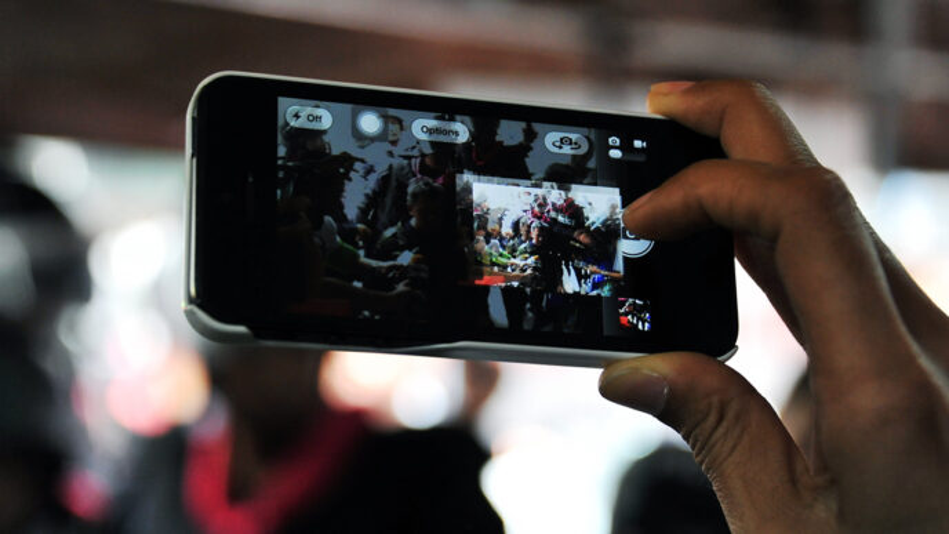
camera range to the silver phone frame @ (451, 348) (centimetres) = 30.7
real distance the silver phone frame @ (451, 348) to point (408, 140) (centimetres) = 4.9
point (408, 140) distance to camera (centimetres) = 31.9
range to point (471, 298) (centimetres) = 31.1
range to point (491, 298) (centimetres) = 31.2
true distance point (491, 298) to point (661, 220) (centimetres) = 4.2
